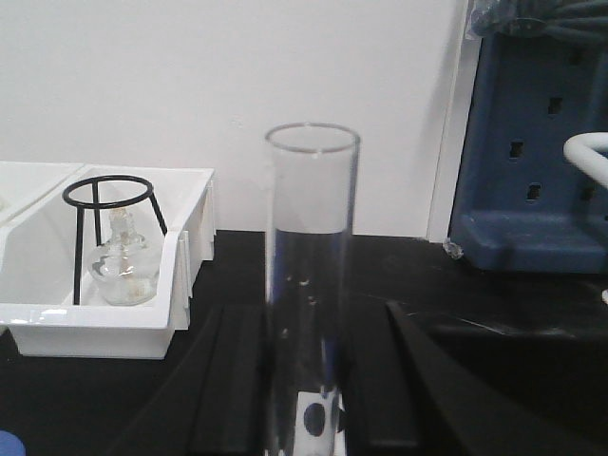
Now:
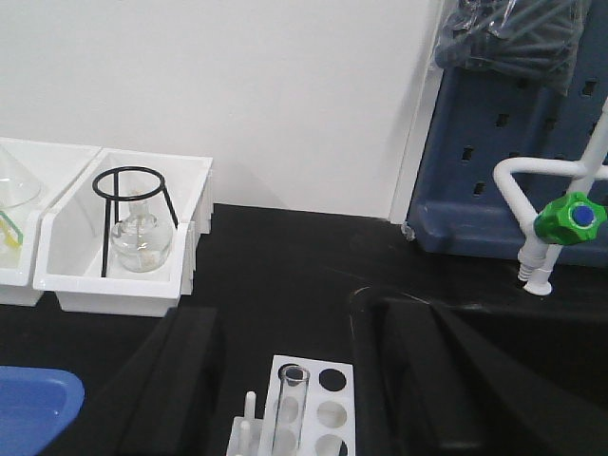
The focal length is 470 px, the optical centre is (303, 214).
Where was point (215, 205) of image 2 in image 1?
[219, 231]
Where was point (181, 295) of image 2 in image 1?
[176, 331]
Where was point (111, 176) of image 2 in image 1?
[89, 186]
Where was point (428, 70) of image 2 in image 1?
[462, 53]
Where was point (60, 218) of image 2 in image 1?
[20, 235]
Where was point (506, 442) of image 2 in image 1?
on the gripper
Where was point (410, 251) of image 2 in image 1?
[459, 271]
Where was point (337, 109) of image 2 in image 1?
[357, 108]
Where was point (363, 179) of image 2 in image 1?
[392, 191]
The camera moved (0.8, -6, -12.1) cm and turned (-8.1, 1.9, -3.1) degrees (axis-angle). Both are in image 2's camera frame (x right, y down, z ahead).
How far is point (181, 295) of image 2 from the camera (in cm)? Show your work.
Match in image 1: (176, 331)
Lens distortion: small
With the camera's turn undone = (176, 331) rotated by (8.1, -1.9, 3.1) degrees = (158, 256)
Disparity in y = 256 - 295 = -39 px
Pixels from centre = 256 - 214 = 42 px
Depth = (focal length × move down - pixels from centre × move ahead) / disparity = (470 × (-6) - 42 × (-12.1)) / (-39) = (-2820 - (-508.2)) / (-39) = -2311.8 / (-39) = 59.3 cm
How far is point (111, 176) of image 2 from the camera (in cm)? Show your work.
Match in image 1: (89, 186)
Lens distortion: small
With the camera's turn undone = (89, 186) rotated by (8.1, -1.9, 3.1) degrees = (69, 105)
Disparity in y = 105 - 176 = -71 px
Pixels from centre = 105 - 214 = -109 px
Depth = (focal length × move down - pixels from centre × move ahead) / disparity = (470 × (-6) - (-109) × (-12.1)) / (-71) = (-2820 - 1318.9) / (-71) = -4138.9 / (-71) = 58.3 cm
